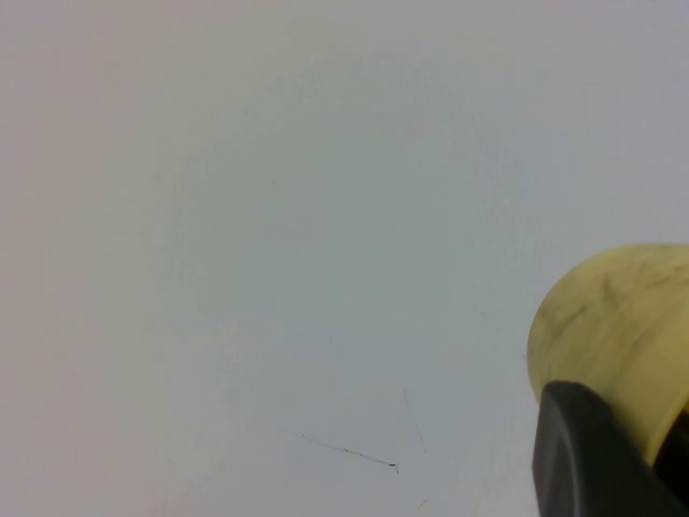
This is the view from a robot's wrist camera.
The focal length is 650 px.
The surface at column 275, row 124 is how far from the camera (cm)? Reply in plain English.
The distance between the lens and the surface at column 275, row 124 is 35.8 cm.
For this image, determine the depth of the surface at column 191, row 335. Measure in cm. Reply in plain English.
The camera depth at the surface at column 191, row 335 is 37.0 cm.
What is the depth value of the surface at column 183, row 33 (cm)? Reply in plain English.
The distance from the camera to the surface at column 183, row 33 is 35.3 cm.
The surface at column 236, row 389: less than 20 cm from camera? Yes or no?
no
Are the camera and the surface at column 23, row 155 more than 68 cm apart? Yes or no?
no
